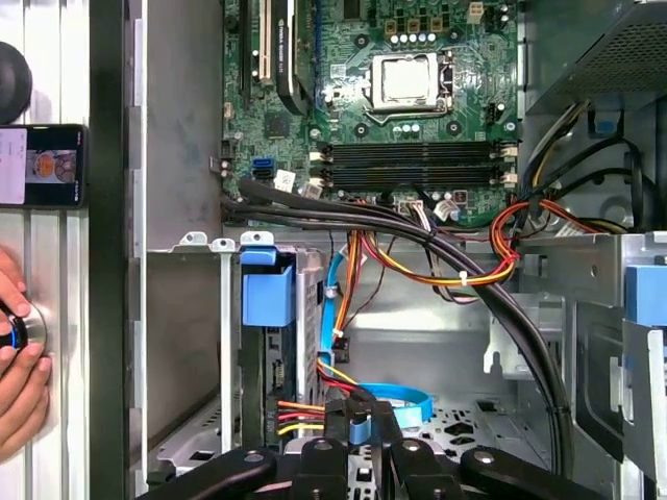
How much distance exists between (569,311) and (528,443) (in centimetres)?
10.8

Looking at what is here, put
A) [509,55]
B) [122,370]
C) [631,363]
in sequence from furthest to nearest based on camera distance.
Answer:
1. [509,55]
2. [122,370]
3. [631,363]

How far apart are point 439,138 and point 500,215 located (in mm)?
82

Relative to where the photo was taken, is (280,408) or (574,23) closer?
(280,408)

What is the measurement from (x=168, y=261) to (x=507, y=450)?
0.841 feet

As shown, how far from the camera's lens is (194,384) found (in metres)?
0.302

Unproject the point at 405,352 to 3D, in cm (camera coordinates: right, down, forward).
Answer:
(6.2, 8.4, 35.4)

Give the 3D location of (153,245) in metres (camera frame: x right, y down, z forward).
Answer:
(-0.113, -0.006, 0.259)

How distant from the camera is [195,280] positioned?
0.319 m

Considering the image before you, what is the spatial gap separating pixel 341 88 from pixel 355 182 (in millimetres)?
83

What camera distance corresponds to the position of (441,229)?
0.330 m

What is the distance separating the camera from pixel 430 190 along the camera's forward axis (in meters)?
0.331

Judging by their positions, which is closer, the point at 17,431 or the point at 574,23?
the point at 574,23

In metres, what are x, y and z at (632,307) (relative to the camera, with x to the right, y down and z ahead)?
(0.127, 0.022, 0.174)

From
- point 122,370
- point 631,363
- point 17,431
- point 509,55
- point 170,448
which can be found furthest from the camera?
point 17,431

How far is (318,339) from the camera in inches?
10.53

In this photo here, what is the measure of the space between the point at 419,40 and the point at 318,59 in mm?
84

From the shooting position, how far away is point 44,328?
400 millimetres

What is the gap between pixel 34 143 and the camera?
1.271 ft

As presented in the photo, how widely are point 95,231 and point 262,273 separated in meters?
0.084

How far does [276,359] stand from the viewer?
213 mm

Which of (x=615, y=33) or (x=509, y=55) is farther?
(x=509, y=55)

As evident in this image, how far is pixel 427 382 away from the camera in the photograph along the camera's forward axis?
353 mm
